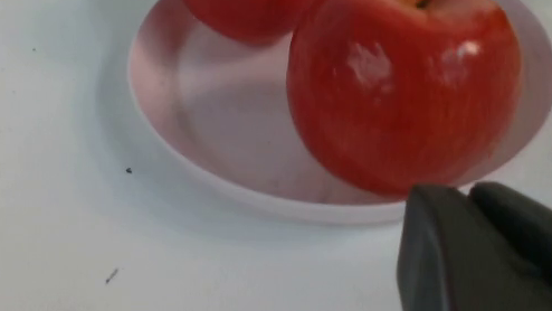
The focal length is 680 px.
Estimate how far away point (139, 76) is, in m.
0.318
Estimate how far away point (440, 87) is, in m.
0.237
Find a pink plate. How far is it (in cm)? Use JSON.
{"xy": [210, 95], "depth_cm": 31.3}
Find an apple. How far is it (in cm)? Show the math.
Position in the image: (405, 69)
Edge pixels: (289, 106), (519, 49)
Size in pixels = √((519 − 289)² + (106 − 49)²) = 237 px
Physical size ≈ 8.7 cm
Depth = focal length × physical size / size in pixels = 680 × 8.7 / 237 = 25.0 cm
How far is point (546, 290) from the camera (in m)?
0.079
